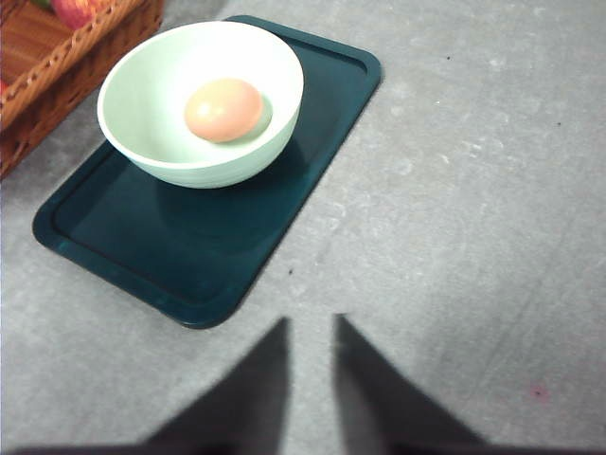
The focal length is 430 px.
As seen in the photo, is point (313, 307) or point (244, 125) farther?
point (244, 125)

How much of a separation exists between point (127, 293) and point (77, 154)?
0.432 ft

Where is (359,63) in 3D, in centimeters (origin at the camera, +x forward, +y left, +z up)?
(36.6, -4.1, 13.8)

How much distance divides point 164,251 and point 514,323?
0.225 meters

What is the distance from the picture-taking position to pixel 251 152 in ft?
0.821

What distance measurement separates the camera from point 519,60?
0.368 metres

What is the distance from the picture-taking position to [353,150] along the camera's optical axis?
12.87 inches

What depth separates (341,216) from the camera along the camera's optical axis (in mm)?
299

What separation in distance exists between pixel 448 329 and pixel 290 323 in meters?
0.095

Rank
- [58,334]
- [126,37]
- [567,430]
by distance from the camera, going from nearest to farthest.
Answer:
[567,430] < [58,334] < [126,37]

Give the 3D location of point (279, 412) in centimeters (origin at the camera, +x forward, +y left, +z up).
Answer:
(9.6, 0.7, -4.1)

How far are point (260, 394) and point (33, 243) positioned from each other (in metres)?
0.283

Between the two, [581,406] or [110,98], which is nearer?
[581,406]

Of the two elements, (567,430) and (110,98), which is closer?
(567,430)

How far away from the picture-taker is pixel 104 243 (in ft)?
0.953

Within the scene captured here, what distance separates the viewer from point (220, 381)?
0.284ft

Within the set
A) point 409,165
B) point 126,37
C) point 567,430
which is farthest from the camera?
point 126,37

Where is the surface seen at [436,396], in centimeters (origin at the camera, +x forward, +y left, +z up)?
(24.0, -6.9, -9.5)

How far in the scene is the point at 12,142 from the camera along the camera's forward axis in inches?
12.15

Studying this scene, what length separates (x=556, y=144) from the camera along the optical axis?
0.322 meters

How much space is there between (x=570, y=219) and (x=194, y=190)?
0.261 m

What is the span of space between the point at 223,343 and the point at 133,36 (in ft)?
0.908

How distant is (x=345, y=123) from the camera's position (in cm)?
33.2
